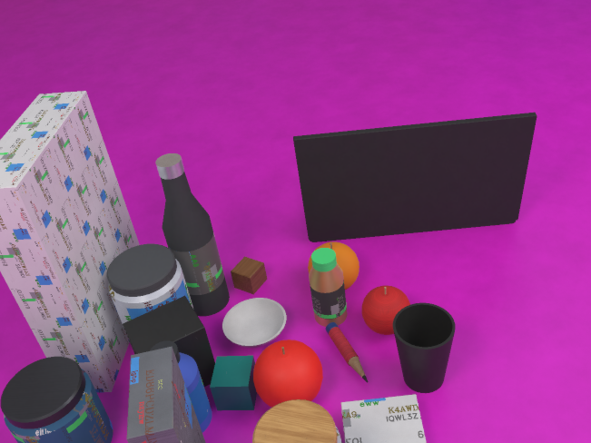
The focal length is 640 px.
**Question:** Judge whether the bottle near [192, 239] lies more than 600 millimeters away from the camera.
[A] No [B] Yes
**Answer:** B

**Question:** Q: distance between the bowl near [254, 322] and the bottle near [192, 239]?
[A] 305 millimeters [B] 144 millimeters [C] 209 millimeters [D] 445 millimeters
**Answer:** B

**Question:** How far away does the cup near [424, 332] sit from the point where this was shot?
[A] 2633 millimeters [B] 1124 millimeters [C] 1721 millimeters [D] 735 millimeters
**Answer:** D

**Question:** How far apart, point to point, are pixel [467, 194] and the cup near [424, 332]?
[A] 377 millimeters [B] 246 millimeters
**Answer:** B

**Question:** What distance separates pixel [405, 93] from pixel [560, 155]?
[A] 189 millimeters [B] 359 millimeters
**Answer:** B

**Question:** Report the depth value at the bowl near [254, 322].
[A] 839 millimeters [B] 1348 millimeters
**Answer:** A

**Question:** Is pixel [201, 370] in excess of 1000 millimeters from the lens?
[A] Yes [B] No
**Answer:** B

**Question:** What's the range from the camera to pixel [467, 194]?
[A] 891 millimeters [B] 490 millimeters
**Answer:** A

